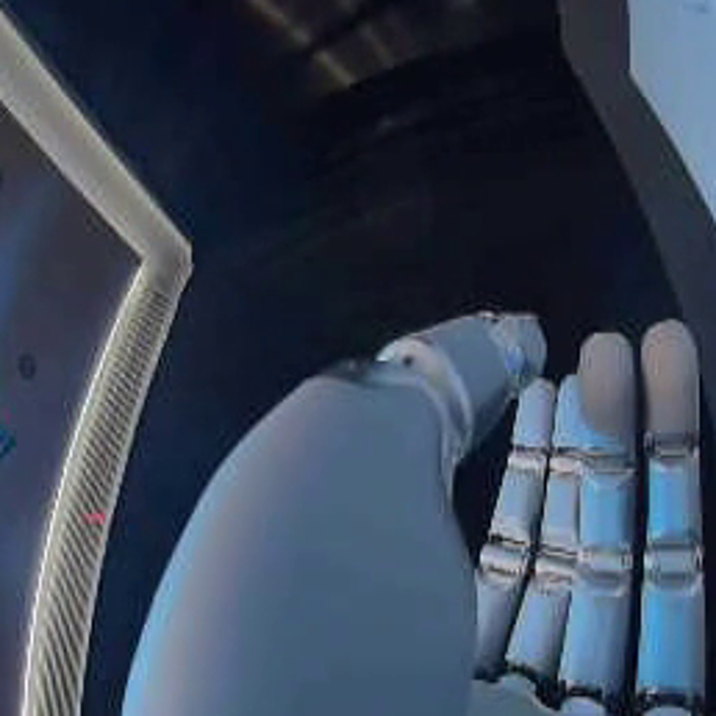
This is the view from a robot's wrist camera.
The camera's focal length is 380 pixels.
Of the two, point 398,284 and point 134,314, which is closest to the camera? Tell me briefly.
Point 398,284 is the nearer one.
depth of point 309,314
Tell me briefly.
It's about 1.12m away.
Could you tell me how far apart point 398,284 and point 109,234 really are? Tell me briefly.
About 1.52m apart.
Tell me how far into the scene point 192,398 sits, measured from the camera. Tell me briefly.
It's roughly 1.34m from the lens.
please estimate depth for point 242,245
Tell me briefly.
Somewhere near 1.59m.
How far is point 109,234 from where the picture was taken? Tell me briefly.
Approximately 1.66m.
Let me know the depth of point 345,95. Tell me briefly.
Roughly 1.33m.
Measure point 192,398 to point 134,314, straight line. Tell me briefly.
Somewhere around 0.62m.
